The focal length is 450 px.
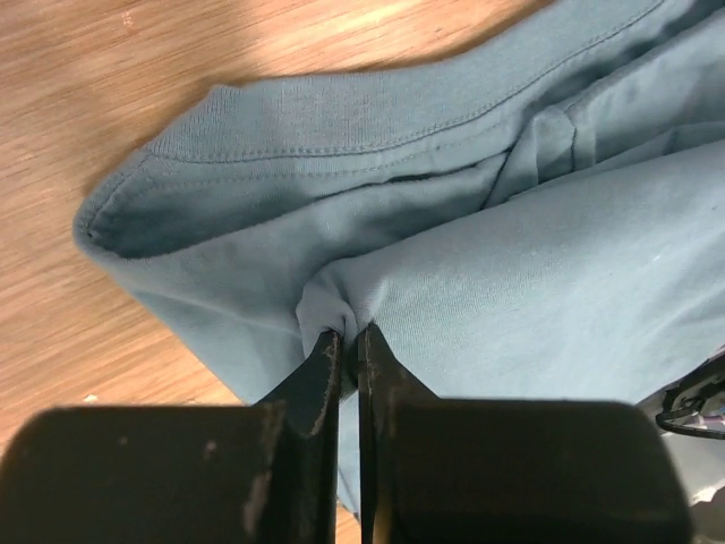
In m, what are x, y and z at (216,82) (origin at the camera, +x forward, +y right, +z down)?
(0.118, -0.039, -0.051)

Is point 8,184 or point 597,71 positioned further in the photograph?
point 597,71

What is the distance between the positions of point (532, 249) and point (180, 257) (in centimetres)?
11.4

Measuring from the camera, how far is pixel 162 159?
12.1 cm

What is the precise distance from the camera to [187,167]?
0.408 feet

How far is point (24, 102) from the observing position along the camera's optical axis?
10.5 cm

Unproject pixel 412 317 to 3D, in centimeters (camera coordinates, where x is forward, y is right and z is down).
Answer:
(14.7, 1.6, 1.4)

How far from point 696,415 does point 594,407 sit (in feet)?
1.69

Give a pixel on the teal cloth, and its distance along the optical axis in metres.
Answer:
(329, 306), 0.140 metres

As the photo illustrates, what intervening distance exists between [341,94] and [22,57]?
0.254 ft

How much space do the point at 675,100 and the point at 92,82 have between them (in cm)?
19.8

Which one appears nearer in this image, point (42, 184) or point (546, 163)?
point (42, 184)

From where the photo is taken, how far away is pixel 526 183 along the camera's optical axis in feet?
0.54

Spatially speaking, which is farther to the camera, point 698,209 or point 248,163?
point 698,209

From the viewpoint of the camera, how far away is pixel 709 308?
0.23 metres

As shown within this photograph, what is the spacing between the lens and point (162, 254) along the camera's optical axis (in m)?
0.14

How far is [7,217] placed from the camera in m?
0.12

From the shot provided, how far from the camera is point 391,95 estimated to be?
13.5 cm
